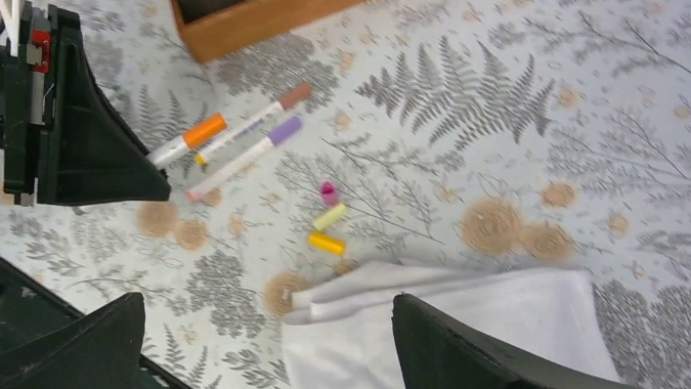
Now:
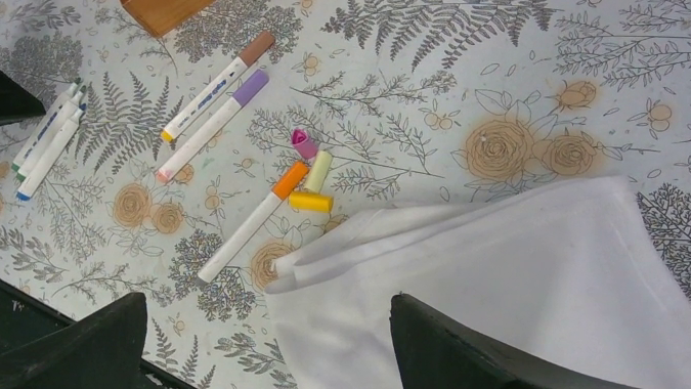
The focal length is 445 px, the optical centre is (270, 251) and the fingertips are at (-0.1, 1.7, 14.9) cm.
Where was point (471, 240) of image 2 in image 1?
[461, 303]
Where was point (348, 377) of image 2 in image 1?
out of view
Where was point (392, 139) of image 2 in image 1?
[404, 202]
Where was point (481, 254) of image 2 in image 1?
[468, 316]
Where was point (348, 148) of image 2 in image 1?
[365, 202]
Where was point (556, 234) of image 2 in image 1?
[529, 311]
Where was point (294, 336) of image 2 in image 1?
[301, 362]
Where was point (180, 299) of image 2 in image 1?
[194, 311]
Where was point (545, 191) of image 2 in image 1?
[525, 274]
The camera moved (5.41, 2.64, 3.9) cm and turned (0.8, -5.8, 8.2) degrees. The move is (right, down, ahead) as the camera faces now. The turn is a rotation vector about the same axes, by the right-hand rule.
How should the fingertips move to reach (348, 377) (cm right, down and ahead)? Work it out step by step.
Same point in image 1: out of view, so can't triangulate
Estimated depth ≈ 27.9 cm
Right of the camera = (x − centre x) × depth ÷ focal length = (348 − 270) × 27.9 ÷ 445 = 4.9 cm
Down from the camera = (y − centre y) × depth ÷ focal length = (377 − 251) × 27.9 ÷ 445 = 7.9 cm
Offset = (right, down, depth) − fingertips = (4.9, 7.9, 27.9) − (-0.1, 1.7, 14.9) = (5.0, 6.2, 13.0) cm
Would the fingertips close on that exact spot? no
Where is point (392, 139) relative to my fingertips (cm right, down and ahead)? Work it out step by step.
Same point in image 1: (404, 202)
Lens distortion: small
Without the rotation = (404, 202) rotated by (-0.8, 5.8, -8.2) degrees = (446, 184)
Parallax in x = 446 − 392 = 54 px
Pixels from centre = 446 − 270 = 176 px
Depth = (focal length × move right − pixels from centre × move ahead) ÷ parallax = (445 × 5.41 − 176 × 3.9) ÷ 54 = (2407.45 − 686.4) ÷ 54 = 1721.05 ÷ 54 = 31.9 cm
Right of the camera = (x − centre x) × depth ÷ focal length = (392 − 270) × 31.9 ÷ 445 = 8.7 cm
Down from the camera = (y − centre y) × depth ÷ focal length = (139 − 251) × 31.9 ÷ 445 = -8.0 cm
Offset = (right, down, depth) − fingertips = (8.7, -8.0, 31.9) − (-0.1, 1.7, 14.9) = (8.8, -9.7, 17.0) cm
Would the fingertips close on that exact spot? no
